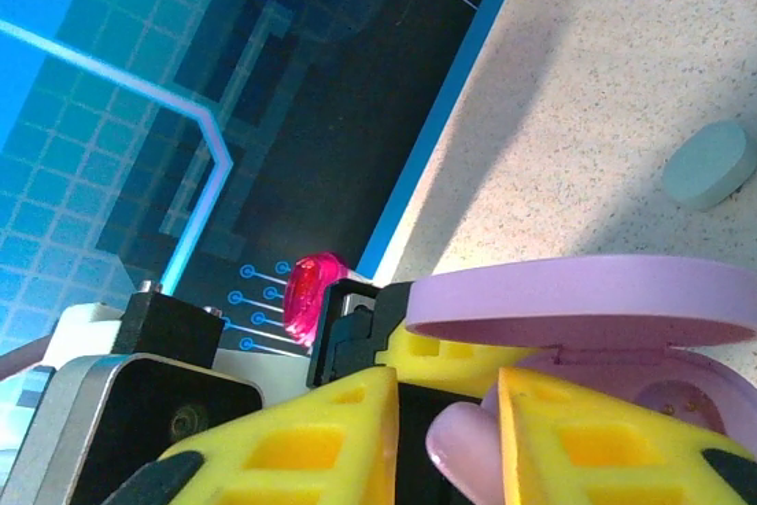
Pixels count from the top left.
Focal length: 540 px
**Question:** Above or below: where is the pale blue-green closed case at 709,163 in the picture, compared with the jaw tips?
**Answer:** Above

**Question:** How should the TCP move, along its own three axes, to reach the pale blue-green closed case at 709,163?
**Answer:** Right by 16.7 cm, down by 5.8 cm, forward by 24.4 cm

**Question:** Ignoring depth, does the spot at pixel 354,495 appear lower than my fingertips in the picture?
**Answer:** Yep

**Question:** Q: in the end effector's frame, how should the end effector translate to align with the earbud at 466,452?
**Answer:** Right by 0.3 cm, down by 1.4 cm

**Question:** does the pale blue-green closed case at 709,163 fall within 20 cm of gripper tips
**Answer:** Nope

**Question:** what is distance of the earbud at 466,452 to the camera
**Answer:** 9.9 cm

